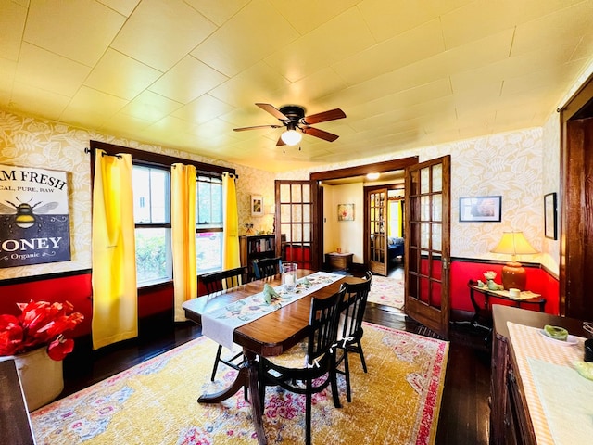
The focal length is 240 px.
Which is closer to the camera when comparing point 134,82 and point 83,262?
point 134,82

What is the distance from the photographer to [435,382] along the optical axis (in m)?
2.10

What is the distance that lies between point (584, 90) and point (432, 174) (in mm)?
1504

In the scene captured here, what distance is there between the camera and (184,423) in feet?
5.64

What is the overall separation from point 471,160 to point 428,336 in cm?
231

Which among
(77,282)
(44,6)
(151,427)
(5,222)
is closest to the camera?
(44,6)

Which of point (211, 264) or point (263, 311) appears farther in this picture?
point (211, 264)

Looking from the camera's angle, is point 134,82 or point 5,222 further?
point 5,222

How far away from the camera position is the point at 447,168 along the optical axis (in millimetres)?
2811

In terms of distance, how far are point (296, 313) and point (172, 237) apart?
7.89ft

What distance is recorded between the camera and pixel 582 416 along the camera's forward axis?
73 centimetres

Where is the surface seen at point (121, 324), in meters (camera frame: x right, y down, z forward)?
(-2.05, 1.20, 2.85)

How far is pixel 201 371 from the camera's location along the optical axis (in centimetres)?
230

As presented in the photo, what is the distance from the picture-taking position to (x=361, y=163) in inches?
165

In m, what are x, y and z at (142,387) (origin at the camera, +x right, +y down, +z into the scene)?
(-1.32, 1.41, 2.07)

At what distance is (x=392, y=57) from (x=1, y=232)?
3.52 m

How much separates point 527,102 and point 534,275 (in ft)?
6.46

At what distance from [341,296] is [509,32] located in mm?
1810

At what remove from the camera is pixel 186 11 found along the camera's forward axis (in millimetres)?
1186

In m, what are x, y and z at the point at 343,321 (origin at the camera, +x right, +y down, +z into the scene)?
(0.39, 0.82, 2.01)

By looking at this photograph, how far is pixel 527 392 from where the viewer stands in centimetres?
84

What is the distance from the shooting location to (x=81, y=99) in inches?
79.7

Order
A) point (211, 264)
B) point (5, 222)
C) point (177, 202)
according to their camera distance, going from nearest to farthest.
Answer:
point (5, 222) < point (177, 202) < point (211, 264)
